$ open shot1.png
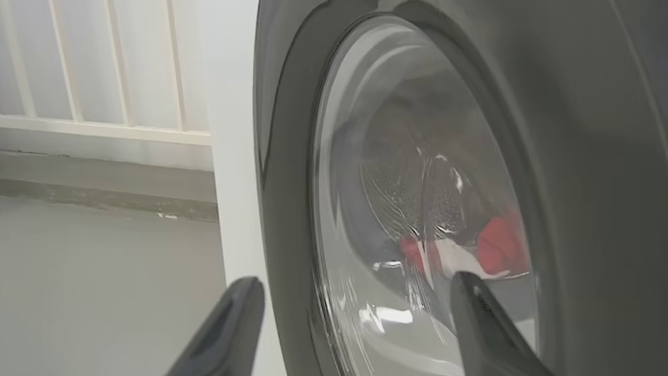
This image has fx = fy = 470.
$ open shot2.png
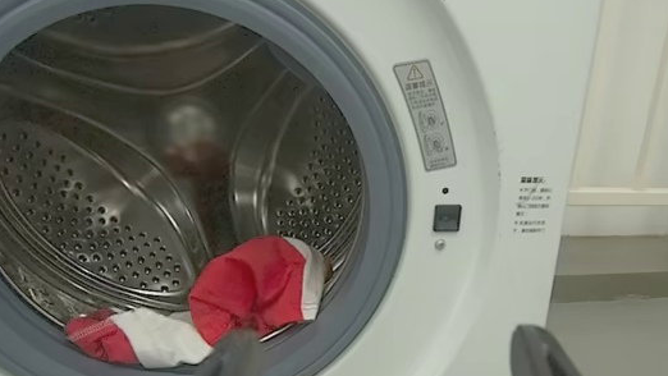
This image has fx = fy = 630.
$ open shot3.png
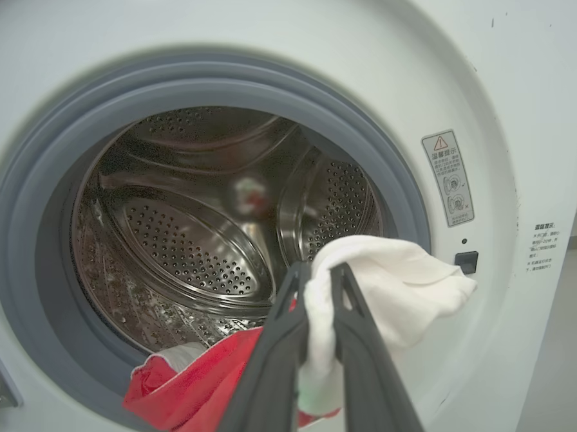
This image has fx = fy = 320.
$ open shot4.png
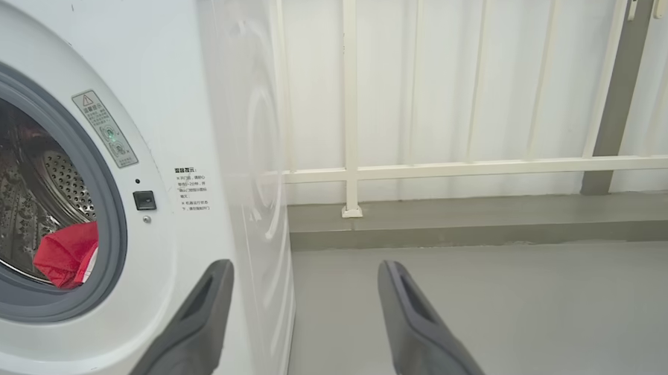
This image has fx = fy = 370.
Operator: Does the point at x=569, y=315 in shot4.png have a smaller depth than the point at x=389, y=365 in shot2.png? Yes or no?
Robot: no
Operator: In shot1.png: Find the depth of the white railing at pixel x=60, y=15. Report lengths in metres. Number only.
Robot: 1.54
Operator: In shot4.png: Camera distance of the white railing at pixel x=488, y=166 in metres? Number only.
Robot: 1.34
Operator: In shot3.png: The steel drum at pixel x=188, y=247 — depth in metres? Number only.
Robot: 0.64
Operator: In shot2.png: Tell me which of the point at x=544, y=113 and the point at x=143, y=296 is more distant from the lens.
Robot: point at x=143, y=296
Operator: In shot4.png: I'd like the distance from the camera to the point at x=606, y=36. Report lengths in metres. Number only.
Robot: 1.33
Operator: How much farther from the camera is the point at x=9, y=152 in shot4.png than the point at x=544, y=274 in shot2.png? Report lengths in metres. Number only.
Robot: 0.20
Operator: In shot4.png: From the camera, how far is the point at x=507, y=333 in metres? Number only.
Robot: 0.85
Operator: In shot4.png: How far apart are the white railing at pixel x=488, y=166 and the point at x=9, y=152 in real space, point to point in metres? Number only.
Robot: 1.36
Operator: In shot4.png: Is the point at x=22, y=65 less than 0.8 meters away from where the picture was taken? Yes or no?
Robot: yes
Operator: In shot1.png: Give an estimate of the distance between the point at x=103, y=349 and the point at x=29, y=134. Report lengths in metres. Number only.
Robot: 1.18
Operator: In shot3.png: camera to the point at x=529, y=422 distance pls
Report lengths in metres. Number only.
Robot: 0.55
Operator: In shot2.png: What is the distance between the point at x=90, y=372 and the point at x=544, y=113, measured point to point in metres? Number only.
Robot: 0.40
